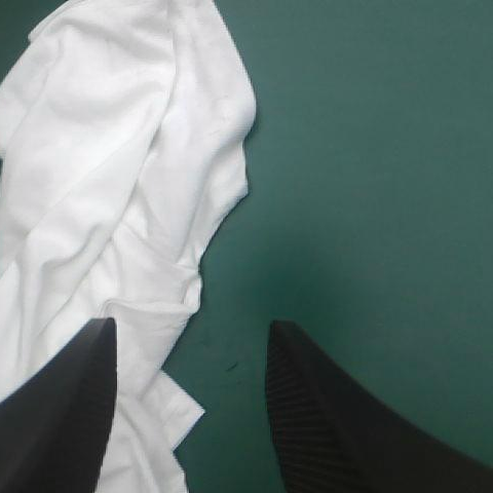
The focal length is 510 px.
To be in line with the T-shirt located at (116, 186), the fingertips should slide 5 cm to the left.
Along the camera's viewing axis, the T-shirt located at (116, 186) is 32 cm out.
